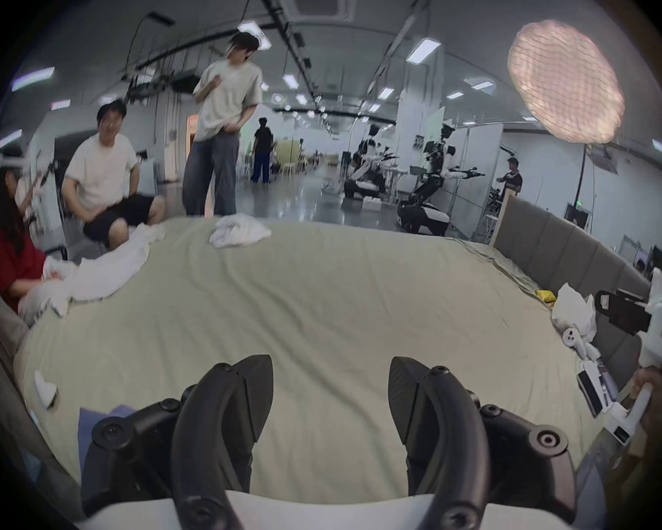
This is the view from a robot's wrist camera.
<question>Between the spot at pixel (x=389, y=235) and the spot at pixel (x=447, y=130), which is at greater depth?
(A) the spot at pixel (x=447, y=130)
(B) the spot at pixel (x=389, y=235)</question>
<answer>A</answer>
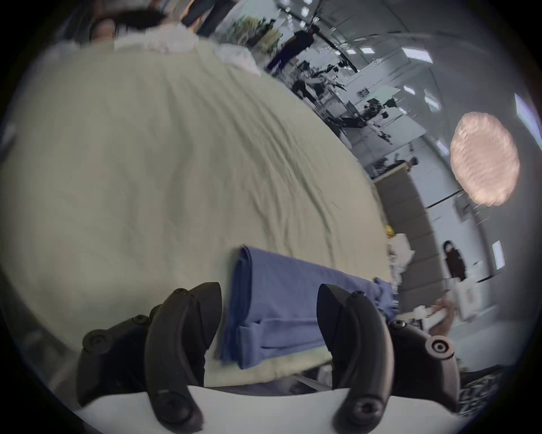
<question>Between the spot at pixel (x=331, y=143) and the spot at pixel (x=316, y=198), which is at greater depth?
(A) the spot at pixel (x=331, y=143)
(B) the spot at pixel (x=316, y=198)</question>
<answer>A</answer>
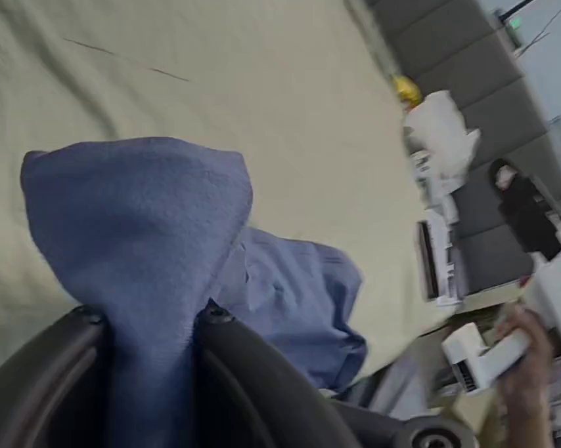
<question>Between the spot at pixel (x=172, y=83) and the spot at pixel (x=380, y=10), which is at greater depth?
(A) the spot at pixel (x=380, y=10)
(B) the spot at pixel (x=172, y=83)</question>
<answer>A</answer>
